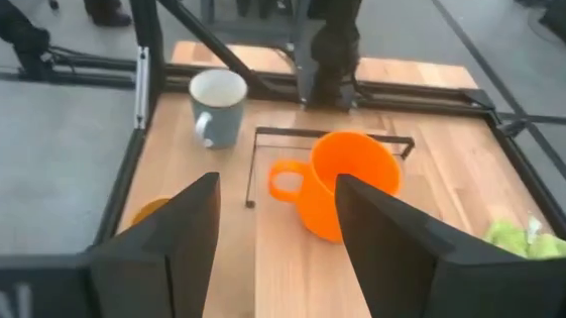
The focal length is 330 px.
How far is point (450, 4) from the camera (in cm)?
301.1
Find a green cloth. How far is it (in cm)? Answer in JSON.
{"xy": [505, 235], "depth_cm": 51.1}
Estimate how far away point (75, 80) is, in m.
0.679
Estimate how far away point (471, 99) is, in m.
0.735
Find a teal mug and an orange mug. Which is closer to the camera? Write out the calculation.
Teal mug: pixel (218, 87), depth ≈ 54.0 cm
Orange mug: pixel (348, 152), depth ≈ 34.5 cm
Comparison: 34.5 < 54.0
Closer to the camera: orange mug
